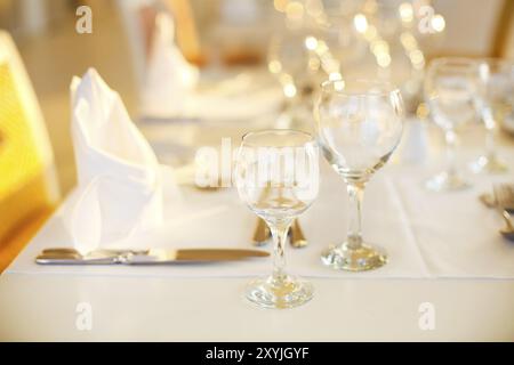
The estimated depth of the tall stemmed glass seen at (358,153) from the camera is 43.0 inches.
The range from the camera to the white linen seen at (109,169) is 43.5 inches.
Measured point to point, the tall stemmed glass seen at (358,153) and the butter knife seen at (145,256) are 8.6 inches apart.
